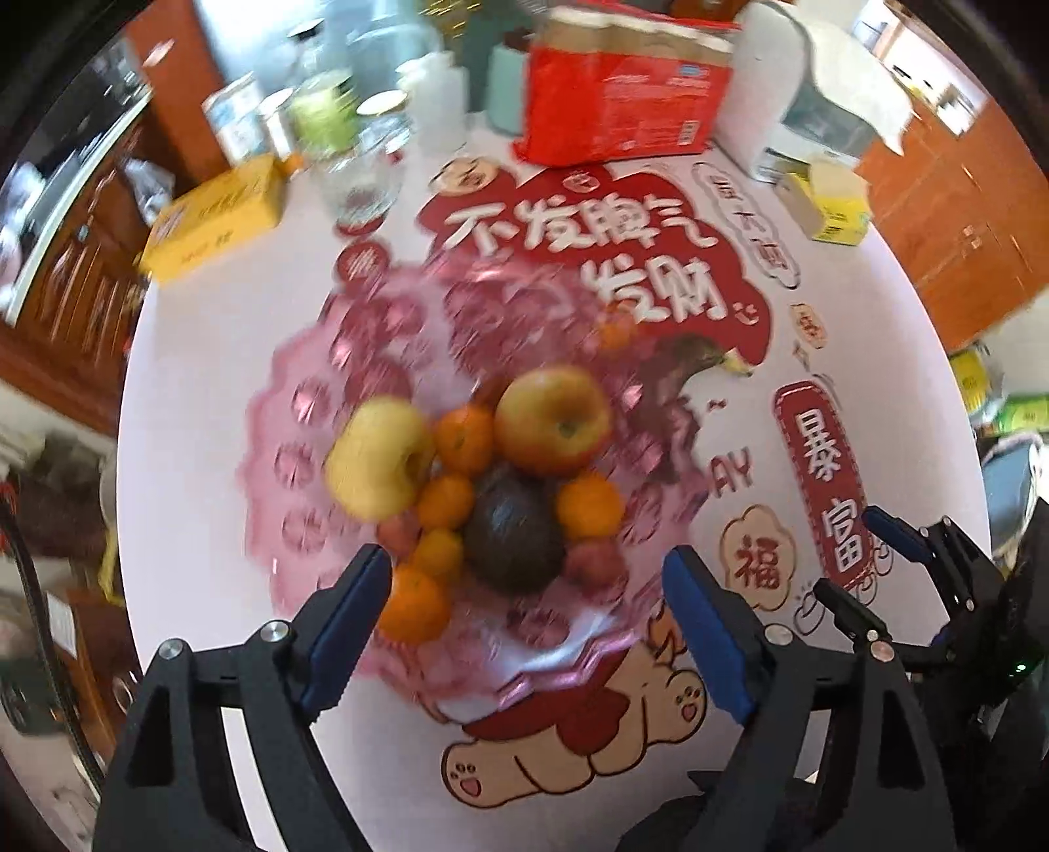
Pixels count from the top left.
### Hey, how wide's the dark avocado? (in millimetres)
Close to 53 millimeters.

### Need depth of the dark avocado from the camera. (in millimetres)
Approximately 210 millimeters.

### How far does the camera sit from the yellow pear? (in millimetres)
I'd say 207 millimeters.

